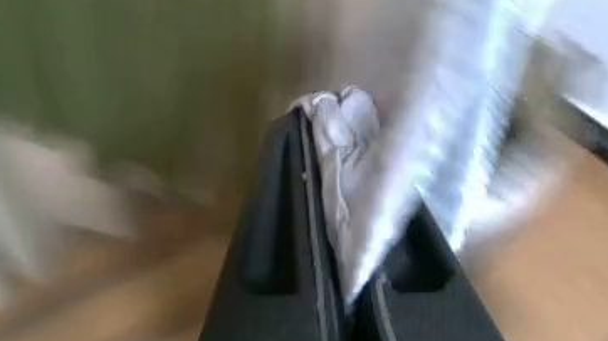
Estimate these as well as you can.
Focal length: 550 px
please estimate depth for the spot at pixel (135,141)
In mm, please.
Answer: 756
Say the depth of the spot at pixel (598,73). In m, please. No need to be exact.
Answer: 1.44
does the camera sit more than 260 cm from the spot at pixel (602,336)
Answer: no
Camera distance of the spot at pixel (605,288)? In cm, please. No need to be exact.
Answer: 122
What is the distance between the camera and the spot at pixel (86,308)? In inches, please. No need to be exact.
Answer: 42
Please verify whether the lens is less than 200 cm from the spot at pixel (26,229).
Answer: yes
